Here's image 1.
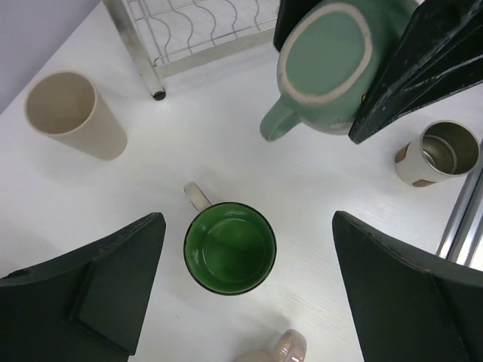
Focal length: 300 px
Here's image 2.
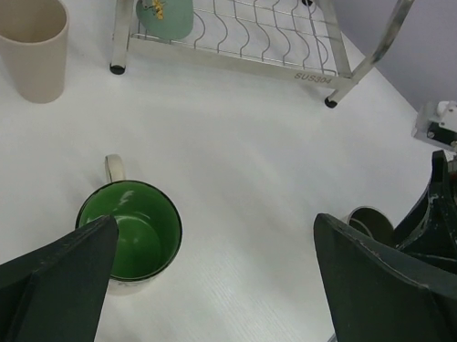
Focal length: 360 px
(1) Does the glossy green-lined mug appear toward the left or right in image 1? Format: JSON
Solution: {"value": "right"}
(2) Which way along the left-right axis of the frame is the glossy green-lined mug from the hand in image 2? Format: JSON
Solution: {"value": "left"}
